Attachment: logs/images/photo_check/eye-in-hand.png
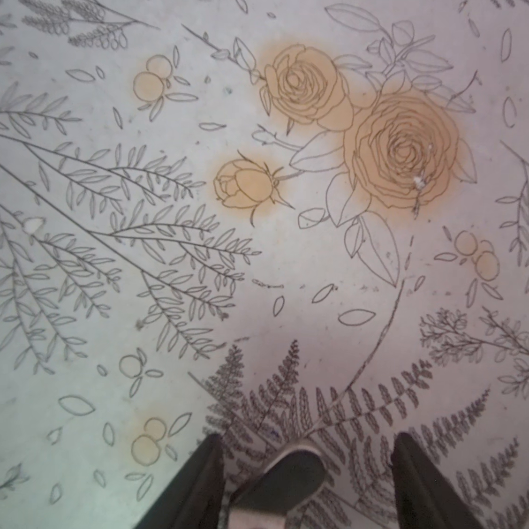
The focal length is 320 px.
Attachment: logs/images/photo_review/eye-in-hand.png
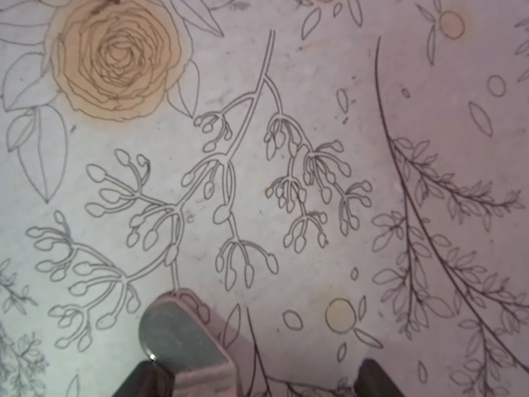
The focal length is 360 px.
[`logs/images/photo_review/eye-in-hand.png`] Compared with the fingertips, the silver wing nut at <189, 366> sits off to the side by 17 millimetres to the left.
